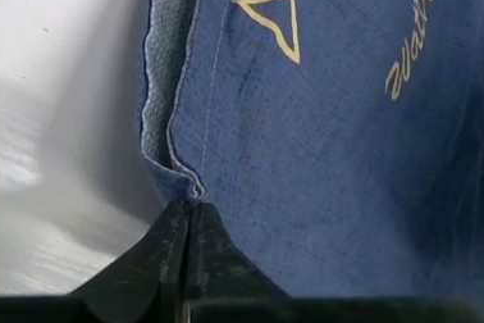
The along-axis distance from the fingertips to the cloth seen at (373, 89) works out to 13.1 centimetres.
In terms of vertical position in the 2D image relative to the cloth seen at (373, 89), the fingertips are further down.
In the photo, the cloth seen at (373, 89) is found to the right of the gripper.
